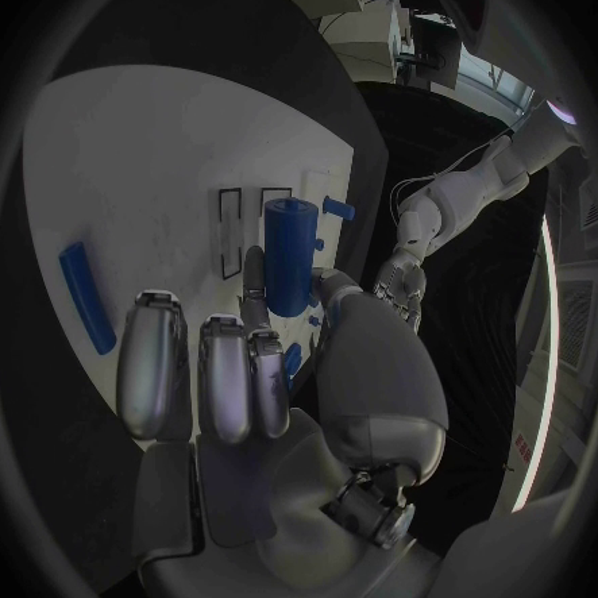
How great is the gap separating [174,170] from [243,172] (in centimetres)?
5.7

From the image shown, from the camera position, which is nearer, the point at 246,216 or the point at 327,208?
the point at 246,216

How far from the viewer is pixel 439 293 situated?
32.72 inches

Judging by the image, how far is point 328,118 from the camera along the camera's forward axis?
19.9cm

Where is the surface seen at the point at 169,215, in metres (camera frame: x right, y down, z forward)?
(-0.082, -0.044, 0.093)

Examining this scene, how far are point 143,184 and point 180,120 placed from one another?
3.9 cm

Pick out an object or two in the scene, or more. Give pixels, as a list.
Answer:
- blue cylinder [292, 253]
- blue bar [87, 297]

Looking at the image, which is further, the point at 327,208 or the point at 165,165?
the point at 327,208

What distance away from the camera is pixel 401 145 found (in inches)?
38.68

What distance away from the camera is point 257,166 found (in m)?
0.138

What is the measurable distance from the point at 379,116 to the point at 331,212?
1399mm

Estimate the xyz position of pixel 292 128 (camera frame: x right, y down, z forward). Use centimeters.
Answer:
(-0.5, -13.9, 15.5)

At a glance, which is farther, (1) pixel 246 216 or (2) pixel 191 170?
(1) pixel 246 216

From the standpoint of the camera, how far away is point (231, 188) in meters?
0.126

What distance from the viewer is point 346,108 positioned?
0.743ft

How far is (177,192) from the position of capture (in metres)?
0.092

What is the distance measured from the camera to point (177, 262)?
10.8 cm

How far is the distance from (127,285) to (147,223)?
1.31 inches
